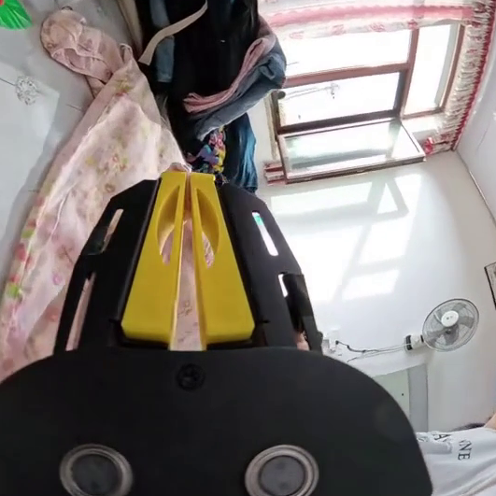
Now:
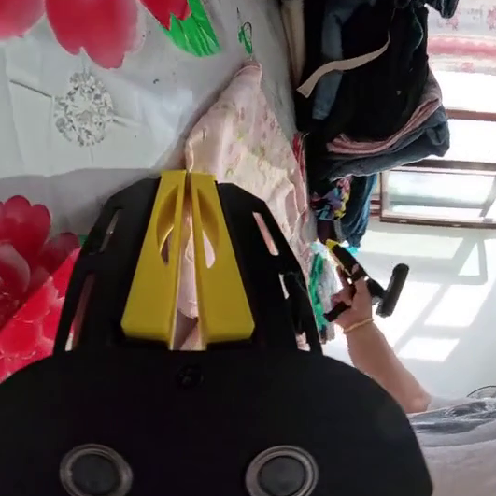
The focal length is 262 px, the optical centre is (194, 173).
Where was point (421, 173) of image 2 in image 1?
[316, 134]
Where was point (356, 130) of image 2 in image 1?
[204, 87]
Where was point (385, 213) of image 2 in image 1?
[289, 176]
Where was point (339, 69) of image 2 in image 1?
[169, 34]
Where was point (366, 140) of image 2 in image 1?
[214, 93]
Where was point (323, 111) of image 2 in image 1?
[166, 74]
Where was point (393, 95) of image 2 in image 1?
[221, 45]
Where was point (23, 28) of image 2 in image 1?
out of view
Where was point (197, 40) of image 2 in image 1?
[10, 19]
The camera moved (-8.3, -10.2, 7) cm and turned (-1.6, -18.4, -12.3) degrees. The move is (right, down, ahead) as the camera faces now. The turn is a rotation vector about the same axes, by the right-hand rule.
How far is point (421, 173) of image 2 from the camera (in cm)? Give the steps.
Same point in image 1: (316, 134)
Lens distortion: too large to triangulate
Depth ~ 187.9 cm
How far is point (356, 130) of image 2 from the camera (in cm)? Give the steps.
Same point in image 1: (204, 87)
Lens distortion: too large to triangulate
Depth ~ 47.4 cm
